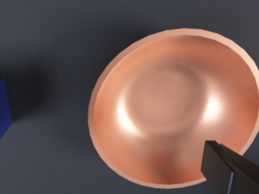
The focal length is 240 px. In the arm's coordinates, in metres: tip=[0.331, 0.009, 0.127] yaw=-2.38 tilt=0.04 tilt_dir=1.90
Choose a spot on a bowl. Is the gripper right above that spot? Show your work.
Bowl: at (174, 106)
Going straight down, the gripper lands at: (98, 128)
Gap right in the picture ≈ 0.049 m
Gap up in the picture ≈ 0.005 m
Picture right, in the arm's axes = (cos(yaw), sin(yaw)) = (cos(-2.38), sin(-2.38)) = (-0.724, -0.690)
Picture up, in the arm's axes = (-sin(yaw), cos(yaw)) = (0.690, -0.724)
Move = gap right × picture right + gap up × picture up = 0.049 × (-0.724, -0.690) + 0.005 × (0.690, -0.724) = (-0.032, -0.037) m
Goal = tip + move = (0.331, 0.009) + (-0.032, -0.037) = (0.299, -0.028) m
Length of the move = √((-0.032)² + (-0.037)²) = 0.049 m
Lined up (within 0.02 m)? 0.049 ≥ 0.02, so no
